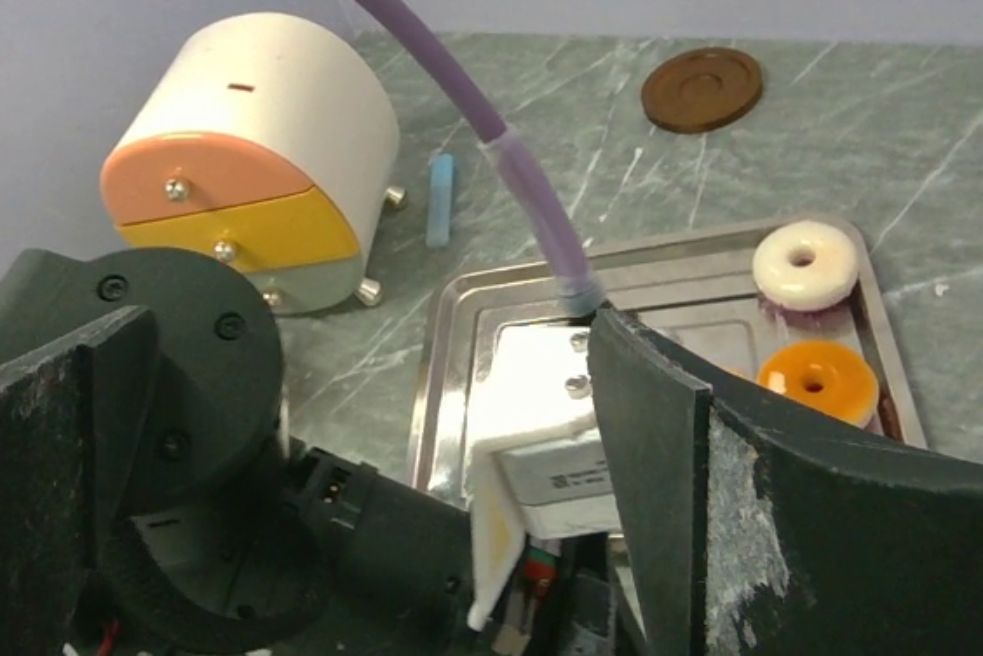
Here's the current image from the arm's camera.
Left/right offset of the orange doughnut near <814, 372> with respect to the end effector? 27.3 cm to the right.
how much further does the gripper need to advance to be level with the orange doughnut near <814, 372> 16.4 cm.
